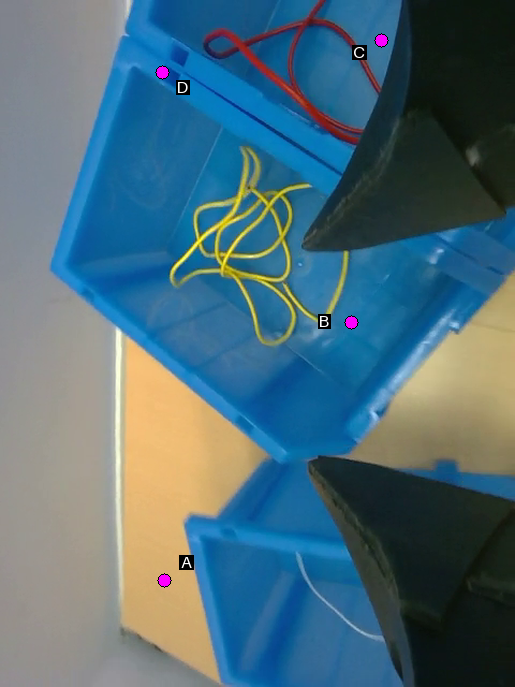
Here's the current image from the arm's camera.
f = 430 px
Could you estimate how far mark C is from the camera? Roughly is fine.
approximately 0.27 metres
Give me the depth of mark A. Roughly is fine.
approximately 0.50 metres
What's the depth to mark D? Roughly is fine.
approximately 0.22 metres
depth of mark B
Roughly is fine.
approximately 0.32 metres
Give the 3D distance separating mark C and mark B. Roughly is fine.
approximately 0.19 metres
